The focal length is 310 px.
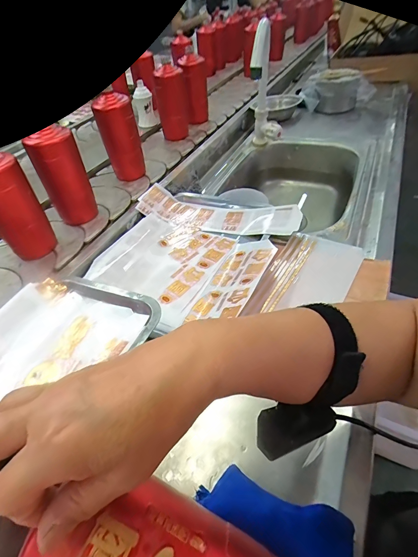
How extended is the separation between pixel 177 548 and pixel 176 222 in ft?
1.727

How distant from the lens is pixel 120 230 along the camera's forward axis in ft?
1.933

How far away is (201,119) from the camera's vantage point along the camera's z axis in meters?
0.936

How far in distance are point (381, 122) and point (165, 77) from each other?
1.998 ft

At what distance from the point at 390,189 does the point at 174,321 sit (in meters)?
0.508

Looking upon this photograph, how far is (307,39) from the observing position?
1.404 m

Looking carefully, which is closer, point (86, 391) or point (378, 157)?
point (86, 391)

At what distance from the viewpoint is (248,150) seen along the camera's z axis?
849 millimetres

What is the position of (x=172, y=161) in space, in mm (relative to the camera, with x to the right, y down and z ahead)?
(-92, -295, 776)

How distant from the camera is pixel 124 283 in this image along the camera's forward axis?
0.513m

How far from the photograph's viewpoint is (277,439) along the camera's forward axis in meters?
0.238

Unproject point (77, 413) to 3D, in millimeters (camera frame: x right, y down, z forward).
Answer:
(-64, 66, 149)

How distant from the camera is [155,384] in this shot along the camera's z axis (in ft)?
0.530

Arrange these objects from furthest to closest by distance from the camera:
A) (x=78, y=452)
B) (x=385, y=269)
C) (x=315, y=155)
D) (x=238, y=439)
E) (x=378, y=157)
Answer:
(x=315, y=155) → (x=378, y=157) → (x=385, y=269) → (x=238, y=439) → (x=78, y=452)

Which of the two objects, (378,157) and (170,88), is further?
(170,88)

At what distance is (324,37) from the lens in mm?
1307

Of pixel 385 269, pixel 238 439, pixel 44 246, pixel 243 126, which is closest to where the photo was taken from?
pixel 238 439

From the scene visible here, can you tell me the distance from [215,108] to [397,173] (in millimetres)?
596

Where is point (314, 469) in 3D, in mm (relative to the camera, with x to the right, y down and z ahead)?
(104, 188, 302)

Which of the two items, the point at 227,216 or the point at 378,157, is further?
the point at 378,157

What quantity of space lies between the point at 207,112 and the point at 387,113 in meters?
0.515

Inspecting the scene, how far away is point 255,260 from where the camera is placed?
489mm
